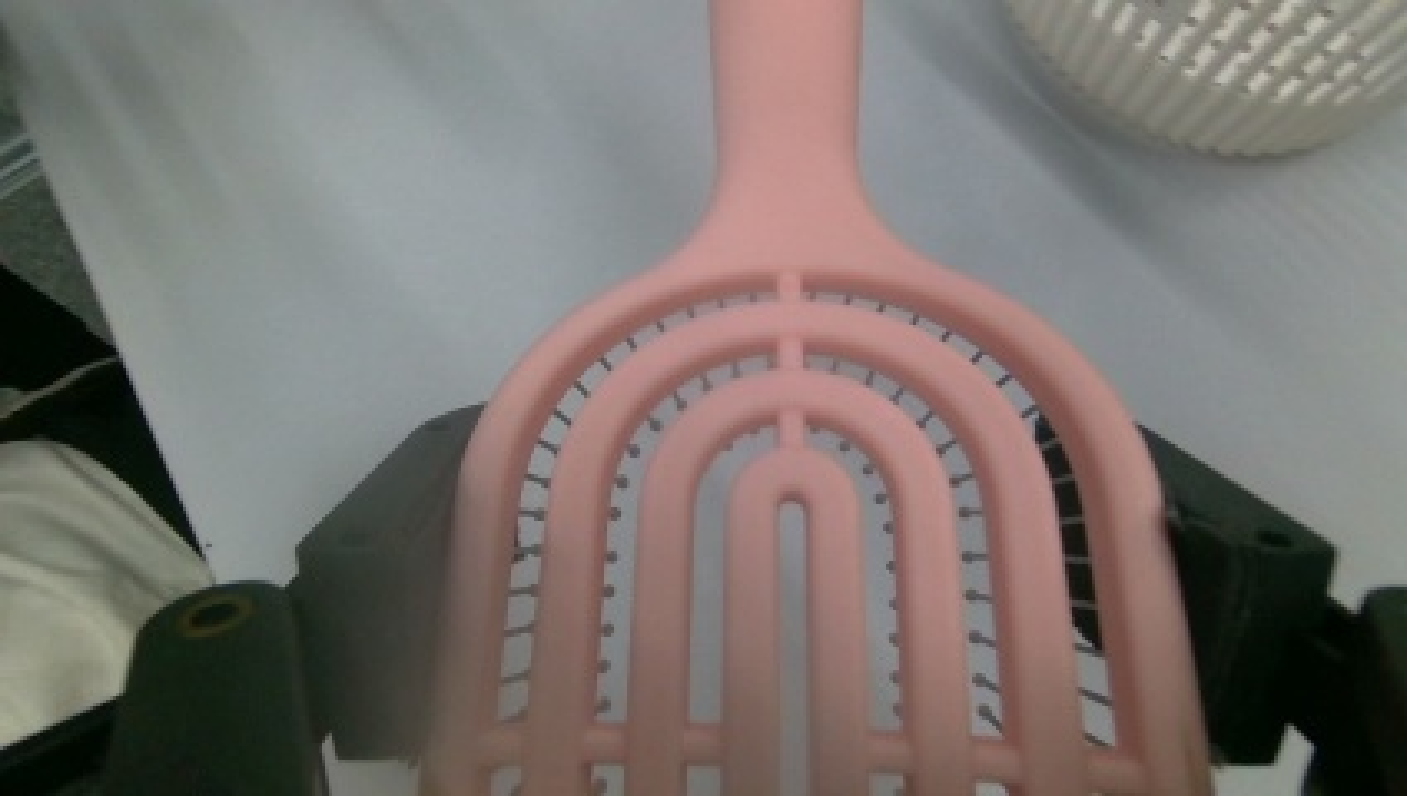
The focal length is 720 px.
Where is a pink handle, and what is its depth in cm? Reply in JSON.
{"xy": [784, 41], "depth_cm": 8.8}
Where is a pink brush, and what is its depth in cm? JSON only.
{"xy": [887, 346], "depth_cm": 7.6}
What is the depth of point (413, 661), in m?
0.068
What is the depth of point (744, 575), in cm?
6.7
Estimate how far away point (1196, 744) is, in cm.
6.5
